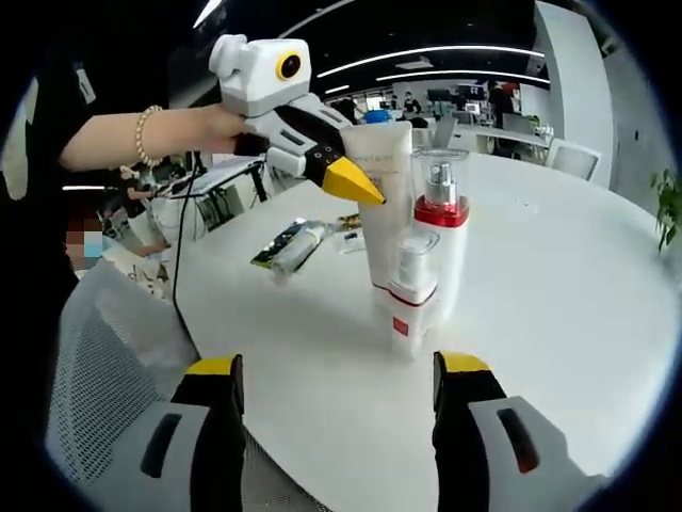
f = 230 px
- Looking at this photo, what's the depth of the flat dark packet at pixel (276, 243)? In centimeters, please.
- roughly 42.8 cm
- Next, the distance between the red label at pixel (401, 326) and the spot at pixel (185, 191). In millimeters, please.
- roughly 833 mm
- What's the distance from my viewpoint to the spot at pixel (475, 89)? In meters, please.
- roughly 3.101 m
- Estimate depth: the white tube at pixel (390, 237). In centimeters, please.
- roughly 18.8 cm
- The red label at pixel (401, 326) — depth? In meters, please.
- roughly 0.161 m
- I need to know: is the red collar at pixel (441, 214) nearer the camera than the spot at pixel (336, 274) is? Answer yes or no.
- yes
